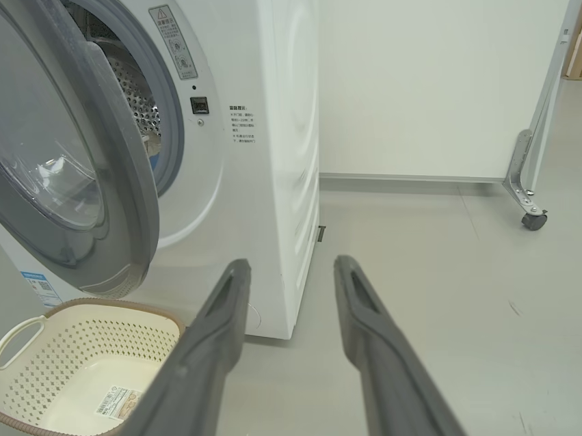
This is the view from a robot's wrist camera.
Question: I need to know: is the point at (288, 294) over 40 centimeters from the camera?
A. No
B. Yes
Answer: B

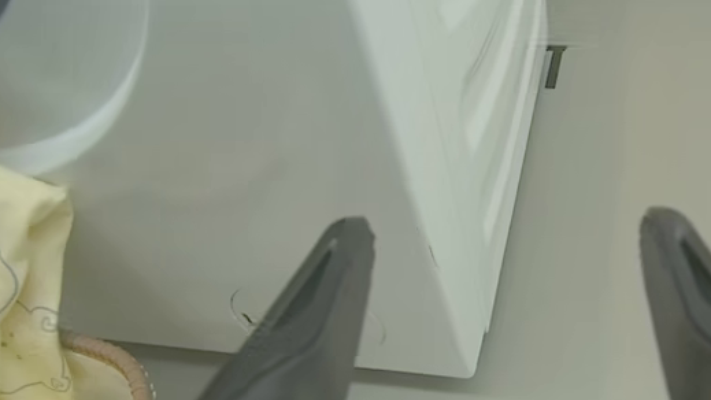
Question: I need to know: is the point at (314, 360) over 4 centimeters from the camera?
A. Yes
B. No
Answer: A

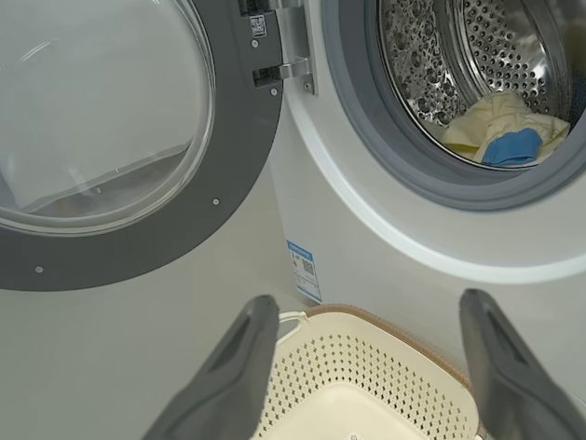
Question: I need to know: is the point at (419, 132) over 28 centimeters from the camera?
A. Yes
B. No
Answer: A

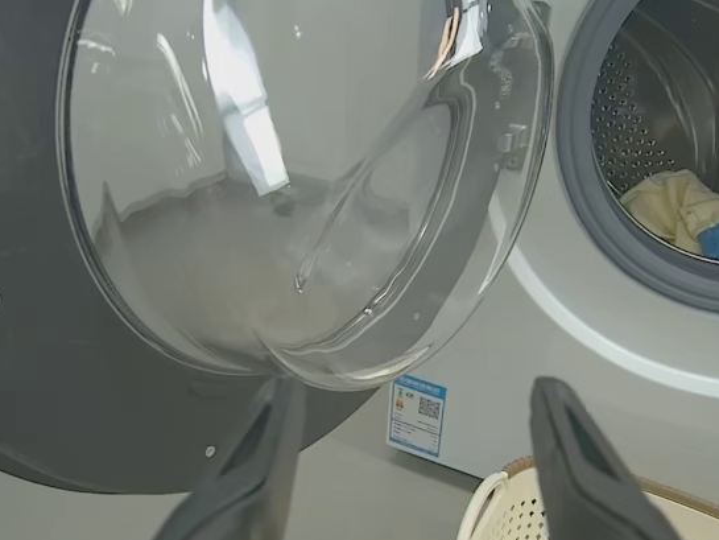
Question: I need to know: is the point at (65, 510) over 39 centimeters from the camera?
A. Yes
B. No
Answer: A

